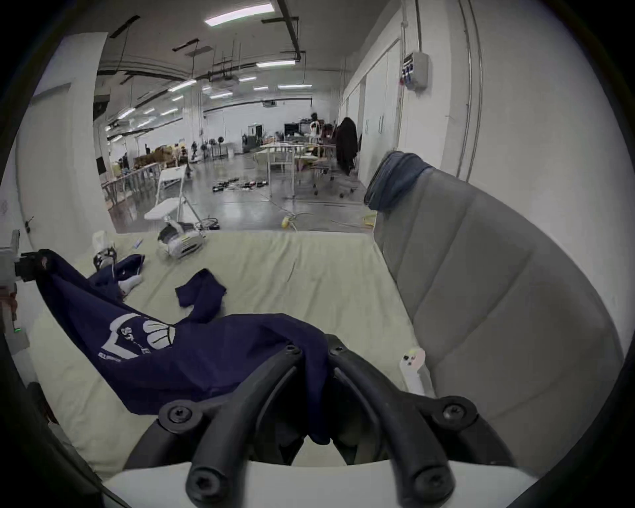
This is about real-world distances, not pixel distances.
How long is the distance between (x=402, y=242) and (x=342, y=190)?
275.8cm

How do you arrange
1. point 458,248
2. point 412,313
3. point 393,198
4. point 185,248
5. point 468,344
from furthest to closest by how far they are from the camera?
point 185,248 → point 393,198 → point 412,313 → point 458,248 → point 468,344

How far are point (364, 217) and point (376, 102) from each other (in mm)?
2072

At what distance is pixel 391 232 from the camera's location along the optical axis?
61.3 cm

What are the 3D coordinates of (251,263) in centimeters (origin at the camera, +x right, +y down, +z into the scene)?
(-23.3, 3.0, 64.2)

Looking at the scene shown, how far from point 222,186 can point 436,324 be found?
12.725 ft

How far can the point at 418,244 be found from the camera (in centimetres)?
43.7

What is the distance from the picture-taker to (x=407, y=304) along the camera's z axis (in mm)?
481

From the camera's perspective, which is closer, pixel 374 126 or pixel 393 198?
pixel 393 198

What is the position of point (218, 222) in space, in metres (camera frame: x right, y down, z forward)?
(-1.202, -0.391, 2.069)

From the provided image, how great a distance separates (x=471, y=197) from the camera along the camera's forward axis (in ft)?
0.825

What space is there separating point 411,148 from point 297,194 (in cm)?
180.1

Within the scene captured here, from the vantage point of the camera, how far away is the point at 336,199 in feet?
8.838

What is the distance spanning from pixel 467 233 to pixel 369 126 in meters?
3.475

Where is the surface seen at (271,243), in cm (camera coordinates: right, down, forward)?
(-19.1, -4.6, 75.7)

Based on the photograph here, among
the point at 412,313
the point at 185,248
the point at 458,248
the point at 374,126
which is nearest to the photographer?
the point at 458,248

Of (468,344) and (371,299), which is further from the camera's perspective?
(371,299)

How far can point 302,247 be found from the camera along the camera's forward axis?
0.742 metres

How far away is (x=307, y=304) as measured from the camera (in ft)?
1.662

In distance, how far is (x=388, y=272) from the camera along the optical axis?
62.7 centimetres

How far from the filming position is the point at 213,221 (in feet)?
6.624

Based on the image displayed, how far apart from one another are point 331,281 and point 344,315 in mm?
131

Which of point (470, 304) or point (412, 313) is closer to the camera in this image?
point (470, 304)
